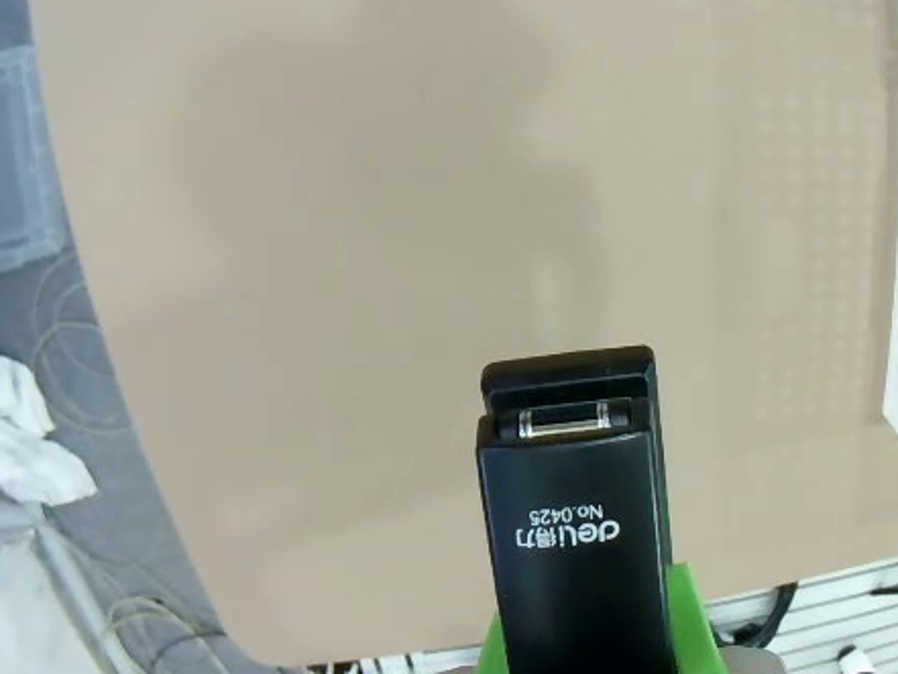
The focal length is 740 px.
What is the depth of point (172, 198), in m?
0.311
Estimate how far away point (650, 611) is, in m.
0.111
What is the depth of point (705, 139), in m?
0.332
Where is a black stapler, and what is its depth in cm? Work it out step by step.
Location: (579, 613)
Edges: (497, 623), (671, 604)
Span in pixels = √((671 − 497)² + (623 − 604)²) = 175 px
Real span ≈ 2.7 cm
Depth = focal length × real span / span in pixels = 740 × 2.7 / 175 = 11.4 cm
